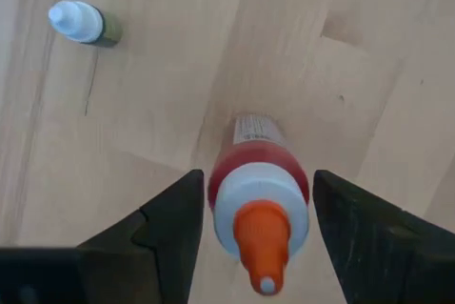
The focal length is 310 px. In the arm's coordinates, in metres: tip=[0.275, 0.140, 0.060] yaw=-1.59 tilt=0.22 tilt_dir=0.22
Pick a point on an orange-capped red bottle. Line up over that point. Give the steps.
Orange-capped red bottle: pixel (260, 201)
Where the gripper would land: (254, 186)
Error right in the image ≈ 0.000 m
Error up in the image ≈ 0.006 m (measured in the arm's xy plane; from this camera angle, the point appears below the landing spot)
Image right, in the arm's axes = (cos(yaw), sin(yaw)) = (cos(-1.59), sin(-1.59)) = (-0.019, -1.000)
Image up, in the arm's axes = (-sin(yaw), cos(yaw)) = (1.000, -0.019)
Move = error right × image right + error up × image up = 0.000 × (-0.019, -1.000) + 0.006 × (1.000, -0.019) = (0.006, 0.000) m
New position = tip + move = (0.275, 0.140) + (0.006, 0.000) = (0.281, 0.140) m
Distance to move = √(0.006² + 0.000²) = 0.006 m
Lined up to begin with (within 0.02 m)? 0.006 < 0.02, so yes
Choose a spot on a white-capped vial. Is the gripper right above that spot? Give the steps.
White-capped vial: pixel (84, 22)
Where the gripper would land: (254, 186)
Error right in the image ≈ -0.073 m
Error up in the image ≈ 0.064 m
Image right, in the arm's axes = (cos(yaw), sin(yaw)) = (cos(-1.59), sin(-1.59)) = (-0.019, -1.000)
Image up, in the arm's axes = (-sin(yaw), cos(yaw)) = (1.000, -0.019)
Move = error right × image right + error up × image up = -0.073 × (-0.019, -1.000) + 0.064 × (1.000, -0.019) = (0.065, 0.072) m
New position = tip + move = (0.275, 0.140) + (0.065, 0.072) = (0.340, 0.212) m
Distance to move = √(0.065² + 0.072²) = 0.097 m
Lined up (within 0.02 m)? 0.097 ≥ 0.02, so no
